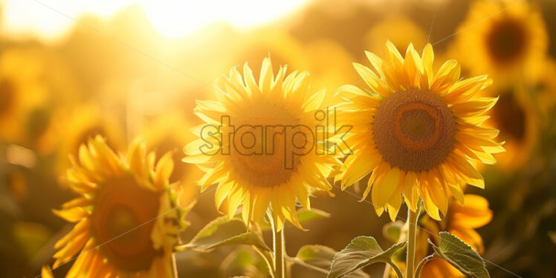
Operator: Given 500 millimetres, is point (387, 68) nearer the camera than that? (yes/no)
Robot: No
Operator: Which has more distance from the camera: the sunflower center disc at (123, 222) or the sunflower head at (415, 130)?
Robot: The sunflower center disc
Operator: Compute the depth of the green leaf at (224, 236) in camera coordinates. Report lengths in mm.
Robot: 851 millimetres
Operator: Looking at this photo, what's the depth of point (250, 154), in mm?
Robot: 830 millimetres
